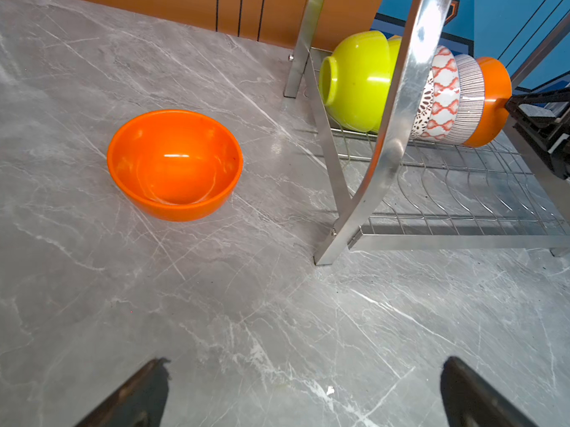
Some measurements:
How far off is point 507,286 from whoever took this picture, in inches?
Roughly 13.5 in.
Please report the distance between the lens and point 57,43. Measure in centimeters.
Roughly 38.3 cm.
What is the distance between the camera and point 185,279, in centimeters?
Roughly 26.5 cm.
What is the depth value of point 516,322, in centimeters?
Roughly 31.8 cm.
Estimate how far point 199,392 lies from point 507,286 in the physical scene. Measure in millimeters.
Roughly 375 mm.
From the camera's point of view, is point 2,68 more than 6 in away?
Yes.
